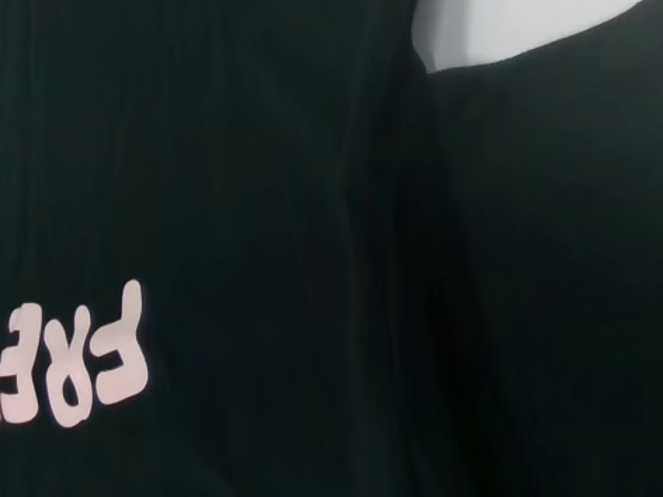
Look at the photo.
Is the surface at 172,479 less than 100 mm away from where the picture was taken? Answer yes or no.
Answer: No.
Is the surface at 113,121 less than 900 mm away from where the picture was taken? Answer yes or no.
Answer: Yes.
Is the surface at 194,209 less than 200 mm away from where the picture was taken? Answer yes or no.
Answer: No.
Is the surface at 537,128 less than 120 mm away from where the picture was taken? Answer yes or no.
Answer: No.
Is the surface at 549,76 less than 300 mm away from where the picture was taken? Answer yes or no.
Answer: Yes.
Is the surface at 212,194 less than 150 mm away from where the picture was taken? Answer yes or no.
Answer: No.
